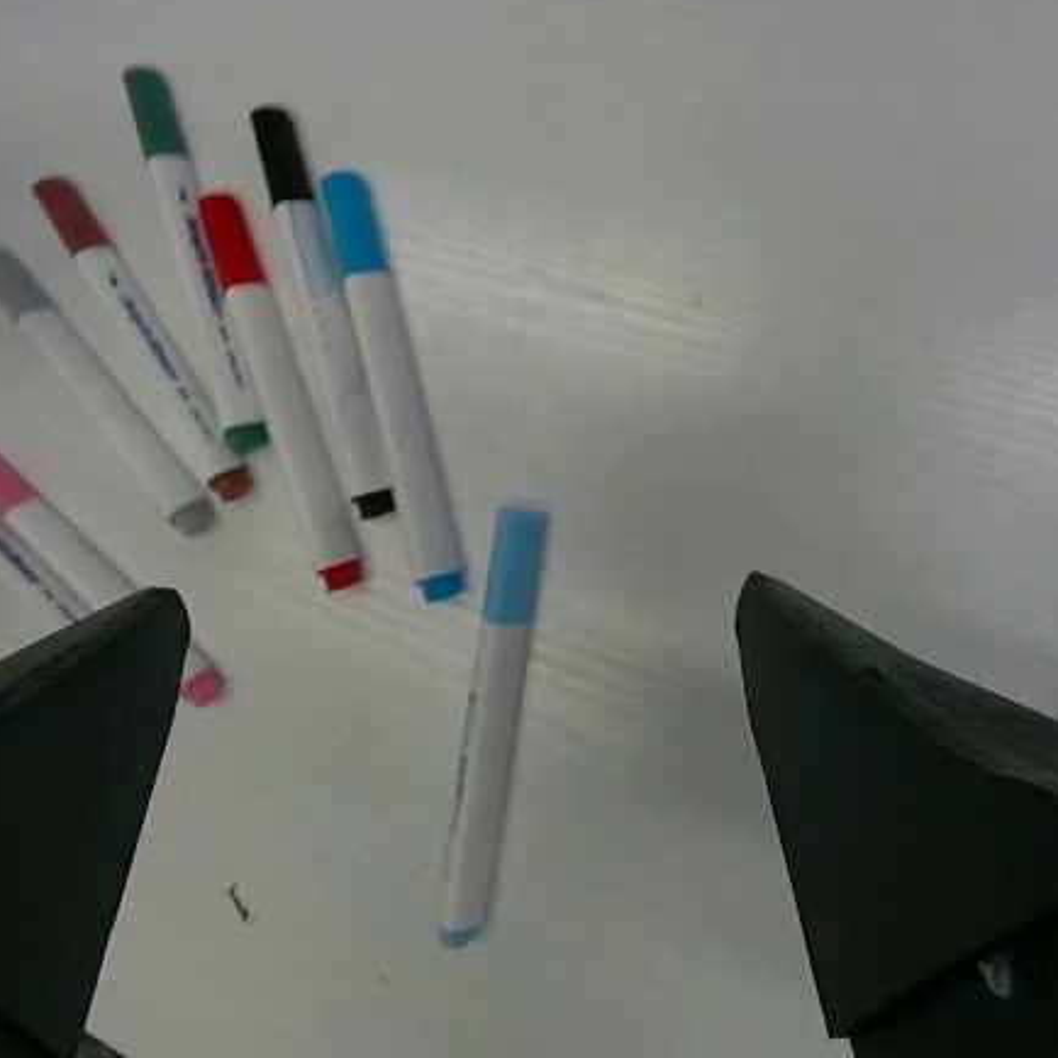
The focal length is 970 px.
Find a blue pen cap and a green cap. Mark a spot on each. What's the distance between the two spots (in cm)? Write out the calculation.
Blue pen cap: pixel (349, 198), depth ~ 26.6 cm
Green cap: pixel (149, 93), depth ~ 28.9 cm
Difference in the image plane ~ 7.5 cm
Depth difference = 28.9 - 26.6 = 2.3 cm
Straight-line distance = sqrt(difference in the image plane**2 + depth difference**2) = sqrt(7.5**2 + 2.3**2) = 7.8 cm
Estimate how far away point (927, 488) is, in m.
0.22
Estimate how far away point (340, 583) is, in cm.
27.0
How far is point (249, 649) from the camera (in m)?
0.29
